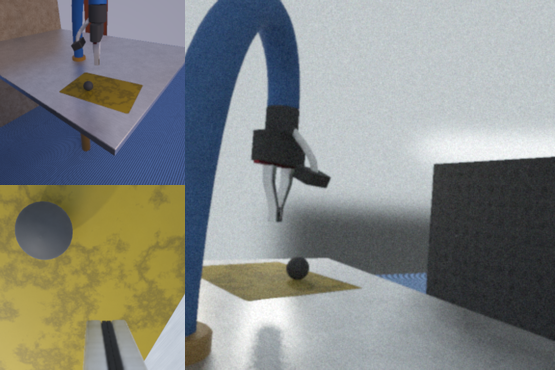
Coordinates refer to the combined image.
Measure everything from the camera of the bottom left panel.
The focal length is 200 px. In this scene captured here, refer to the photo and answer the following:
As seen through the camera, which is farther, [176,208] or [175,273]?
[175,273]

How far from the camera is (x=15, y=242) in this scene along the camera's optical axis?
17.4 cm

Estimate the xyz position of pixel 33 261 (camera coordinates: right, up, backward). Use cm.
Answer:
(-5.3, 1.4, -18.3)

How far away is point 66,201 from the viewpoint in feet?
0.544

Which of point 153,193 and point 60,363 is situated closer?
point 153,193

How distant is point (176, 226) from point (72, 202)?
0.094 m

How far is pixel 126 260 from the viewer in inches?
7.52

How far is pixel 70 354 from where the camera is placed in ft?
0.751

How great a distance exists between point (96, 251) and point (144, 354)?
0.448ft

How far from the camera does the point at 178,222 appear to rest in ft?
0.597

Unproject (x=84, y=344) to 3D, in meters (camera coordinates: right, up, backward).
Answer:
(-0.003, -0.025, -0.075)

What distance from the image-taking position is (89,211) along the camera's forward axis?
0.171 metres

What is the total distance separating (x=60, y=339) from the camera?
0.719 ft

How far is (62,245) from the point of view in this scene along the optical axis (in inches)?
5.66

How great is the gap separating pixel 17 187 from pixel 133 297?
0.144 meters

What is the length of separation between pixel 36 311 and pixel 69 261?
0.205 ft

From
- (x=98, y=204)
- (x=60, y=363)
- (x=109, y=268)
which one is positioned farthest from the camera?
(x=60, y=363)

